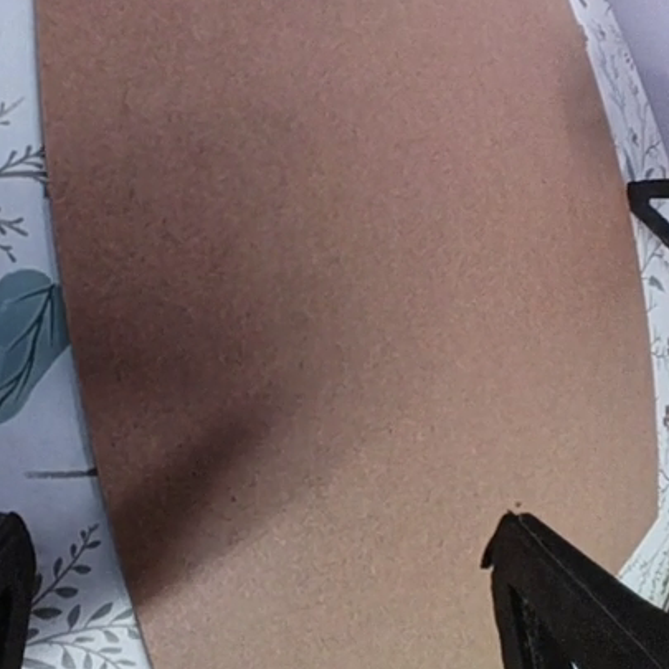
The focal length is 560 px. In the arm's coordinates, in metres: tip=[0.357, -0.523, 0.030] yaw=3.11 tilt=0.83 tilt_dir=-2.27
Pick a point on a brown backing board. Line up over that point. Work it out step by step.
Brown backing board: at (351, 271)
Going straight down, the gripper lands at: (193, 520)
Error right in the picture ~ 0.046 m
Error up in the picture ~ 0.059 m
Picture right, in the arm's axes = (cos(yaw), sin(yaw)) = (cos(3.11), sin(3.11)) = (-1.000, 0.032)
Picture up, in the arm's axes = (-sin(yaw), cos(yaw)) = (-0.032, -1.000)
Move = error right * picture right + error up * picture up = 0.046 * (-1.000, 0.032) + 0.059 * (-0.032, -1.000) = (-0.048, -0.058) m
New position = tip + move = (0.357, -0.523) + (-0.048, -0.058) = (0.309, -0.581) m
Distance to move = sqrt((-0.048)**2 + (-0.058)**2) = 0.075 m
Lined up before the move (within 0.02 m)? 0.075 >= 0.02, so no
